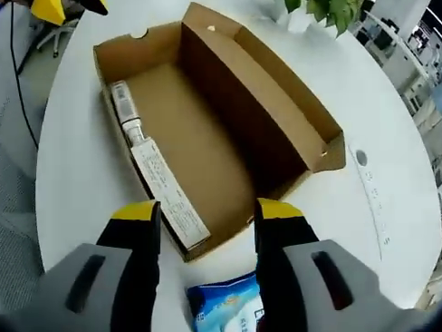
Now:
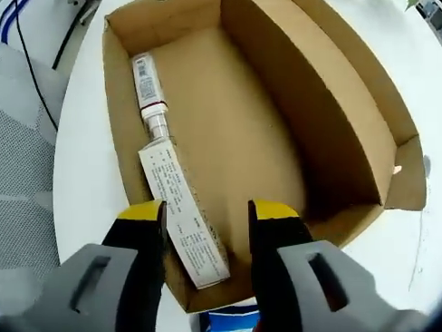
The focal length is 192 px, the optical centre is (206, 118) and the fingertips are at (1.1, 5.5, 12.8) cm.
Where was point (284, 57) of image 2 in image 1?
[227, 85]
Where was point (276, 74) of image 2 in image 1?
[222, 97]
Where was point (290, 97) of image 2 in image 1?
[233, 112]
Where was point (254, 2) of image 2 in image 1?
[206, 44]
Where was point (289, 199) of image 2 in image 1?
[238, 183]
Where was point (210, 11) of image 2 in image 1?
[172, 50]
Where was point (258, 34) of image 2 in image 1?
[209, 68]
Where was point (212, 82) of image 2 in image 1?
[174, 104]
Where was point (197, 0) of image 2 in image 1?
[164, 41]
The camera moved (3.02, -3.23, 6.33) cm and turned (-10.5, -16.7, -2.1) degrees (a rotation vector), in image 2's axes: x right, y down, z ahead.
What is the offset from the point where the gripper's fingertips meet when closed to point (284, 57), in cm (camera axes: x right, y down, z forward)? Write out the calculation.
Same point in image 1: (227, 85)
Lens distortion: too large to triangulate
Estimated depth ≈ 15.7 cm
Right of the camera ≈ 7.1 cm
Down from the camera ≈ -5.5 cm
From the fingertips = (right, down, depth) − fingertips = (7.1, -5.5, 15.7) − (1.1, 5.5, 12.8) = (6.0, -11.0, 2.9) cm
Is that point where the fingertips would close? no
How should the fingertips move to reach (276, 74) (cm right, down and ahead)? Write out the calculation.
Same point in image 1: (222, 97)
Lens distortion: too large to triangulate
Estimated depth ≈ 18.2 cm
Right of the camera ≈ 7.1 cm
Down from the camera ≈ -4.5 cm
From the fingertips = (right, down, depth) − fingertips = (7.1, -4.5, 18.2) − (1.1, 5.5, 12.8) = (6.0, -10.0, 5.4) cm
Is that point where the fingertips would close? no
